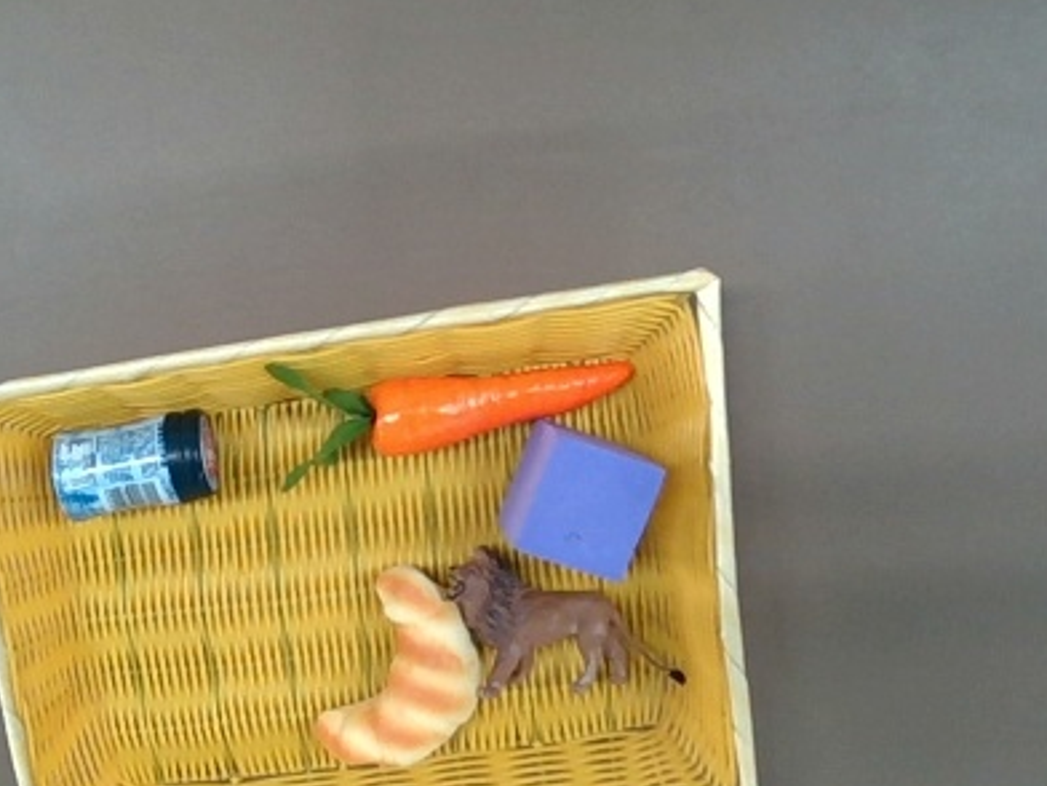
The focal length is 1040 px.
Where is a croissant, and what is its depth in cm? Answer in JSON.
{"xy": [428, 696], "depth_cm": 55.8}
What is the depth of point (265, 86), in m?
0.549
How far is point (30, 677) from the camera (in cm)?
55.5
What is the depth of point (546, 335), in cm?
52.3
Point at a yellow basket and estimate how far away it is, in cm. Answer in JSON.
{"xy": [172, 642], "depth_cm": 59.5}
